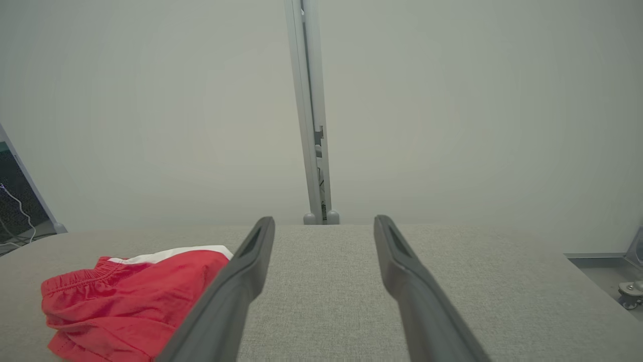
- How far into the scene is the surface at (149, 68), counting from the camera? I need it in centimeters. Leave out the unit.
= 63.6
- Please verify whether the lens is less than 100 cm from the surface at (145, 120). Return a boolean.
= True
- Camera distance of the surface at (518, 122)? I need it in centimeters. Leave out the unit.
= 60.5
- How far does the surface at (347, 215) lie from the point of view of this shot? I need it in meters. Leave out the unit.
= 0.781
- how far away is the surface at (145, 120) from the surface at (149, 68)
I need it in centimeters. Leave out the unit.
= 14.3
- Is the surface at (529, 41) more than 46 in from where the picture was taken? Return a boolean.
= False
